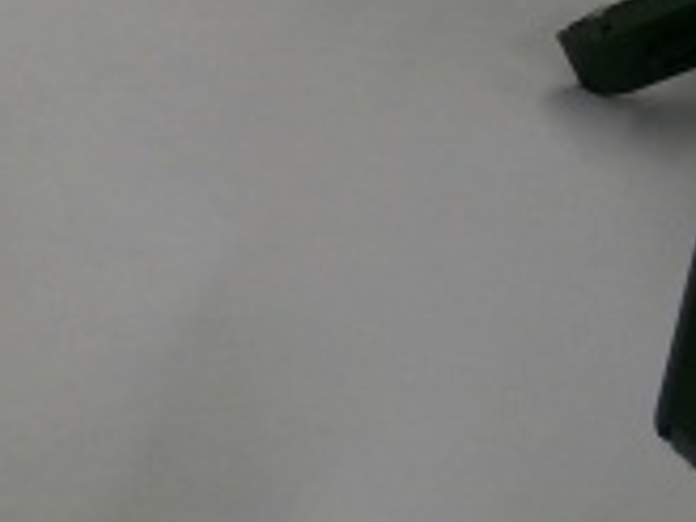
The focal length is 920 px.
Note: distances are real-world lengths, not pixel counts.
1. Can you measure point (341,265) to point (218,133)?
4.5cm or so.
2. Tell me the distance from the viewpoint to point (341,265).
Estimated at 21.2cm.
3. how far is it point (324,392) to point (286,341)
About 1.4cm.
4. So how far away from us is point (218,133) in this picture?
22.4cm.
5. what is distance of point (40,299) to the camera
It's roughly 18.7cm from the lens.
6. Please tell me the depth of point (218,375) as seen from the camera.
Maybe 18.9cm.
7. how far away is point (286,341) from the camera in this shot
About 19.7cm.
